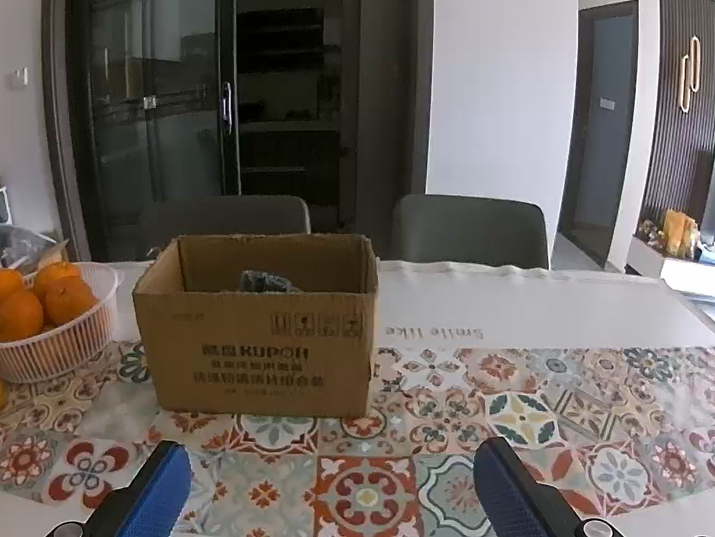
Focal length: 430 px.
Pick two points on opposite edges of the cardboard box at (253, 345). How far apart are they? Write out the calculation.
Actual span ≈ 20.5 cm
Edges: (252, 413), (257, 236)
Span in pixels = √((257 - 252)² + (413 - 236)²) = 177 px
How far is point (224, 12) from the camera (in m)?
1.260
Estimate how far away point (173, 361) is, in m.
0.412
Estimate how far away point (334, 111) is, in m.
1.685
